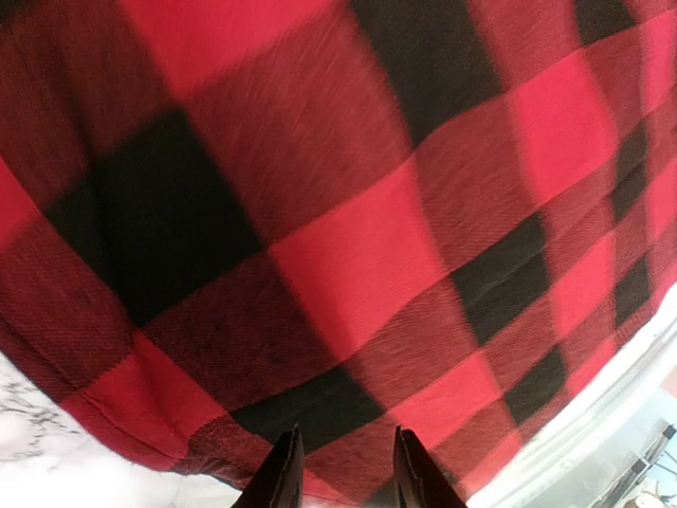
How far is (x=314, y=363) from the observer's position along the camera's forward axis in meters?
0.102

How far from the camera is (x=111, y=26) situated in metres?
0.054

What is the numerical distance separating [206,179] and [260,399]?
0.216 ft

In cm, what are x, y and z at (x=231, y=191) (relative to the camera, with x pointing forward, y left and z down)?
(7.8, 2.6, -1.6)

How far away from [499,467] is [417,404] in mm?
98

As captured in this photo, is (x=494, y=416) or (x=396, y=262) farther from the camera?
(x=494, y=416)

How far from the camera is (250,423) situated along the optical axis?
103mm

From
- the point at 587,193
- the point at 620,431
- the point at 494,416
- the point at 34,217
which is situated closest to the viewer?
the point at 34,217

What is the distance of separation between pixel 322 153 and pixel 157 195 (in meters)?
0.039

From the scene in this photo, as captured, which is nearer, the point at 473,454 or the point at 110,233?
the point at 110,233

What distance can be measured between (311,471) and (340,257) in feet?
0.285

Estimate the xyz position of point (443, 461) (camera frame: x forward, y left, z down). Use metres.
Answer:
(0.145, -0.046, 0.094)

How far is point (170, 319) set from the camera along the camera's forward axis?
8.4 centimetres

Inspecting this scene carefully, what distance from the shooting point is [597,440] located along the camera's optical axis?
0.252m

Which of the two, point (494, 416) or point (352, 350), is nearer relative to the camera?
point (352, 350)

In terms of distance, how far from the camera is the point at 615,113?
0.106 m

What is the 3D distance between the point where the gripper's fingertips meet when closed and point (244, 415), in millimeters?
34

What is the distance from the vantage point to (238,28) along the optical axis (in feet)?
0.207

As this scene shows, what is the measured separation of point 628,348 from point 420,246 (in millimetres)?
209

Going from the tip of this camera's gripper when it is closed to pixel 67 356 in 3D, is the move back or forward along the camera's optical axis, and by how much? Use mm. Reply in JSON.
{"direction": "back", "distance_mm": 22}

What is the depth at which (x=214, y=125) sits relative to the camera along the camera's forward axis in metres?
0.071

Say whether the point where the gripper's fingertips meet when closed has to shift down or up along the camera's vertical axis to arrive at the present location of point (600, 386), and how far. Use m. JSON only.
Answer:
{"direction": "down", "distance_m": 0.034}

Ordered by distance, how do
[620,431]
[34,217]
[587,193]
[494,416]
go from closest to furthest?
[34,217], [587,193], [494,416], [620,431]

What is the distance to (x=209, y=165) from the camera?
7.5cm

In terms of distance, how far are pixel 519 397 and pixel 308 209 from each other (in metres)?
0.134

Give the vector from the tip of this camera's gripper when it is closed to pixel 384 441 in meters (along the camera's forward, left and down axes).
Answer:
(0.033, -0.014, 0.017)

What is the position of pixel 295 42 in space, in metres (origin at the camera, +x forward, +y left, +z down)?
(0.068, 0.011, -0.048)
